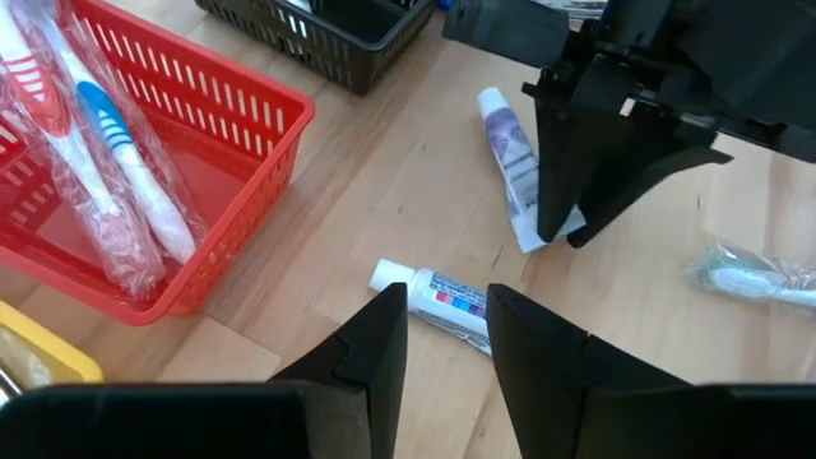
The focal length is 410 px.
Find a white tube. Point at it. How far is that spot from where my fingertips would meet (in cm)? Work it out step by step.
Where the fingertips would meet: pixel (450, 305), depth ≈ 11.0 cm
White tube: pixel (446, 301), depth ≈ 19.0 cm
Ahead = object depth − fingertip depth = 19.0 − 11.0 = 8.0 cm
Right of the fingertips ≈ 0.6 cm
Down from the fingertips ≈ 1.2 cm
Distance = √(ahead² + right² + down²) = √(8.0² + 0.6² + 1.2²) = 8.1 cm
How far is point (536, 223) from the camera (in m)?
0.217
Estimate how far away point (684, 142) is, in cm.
17.7
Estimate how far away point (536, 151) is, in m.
0.263
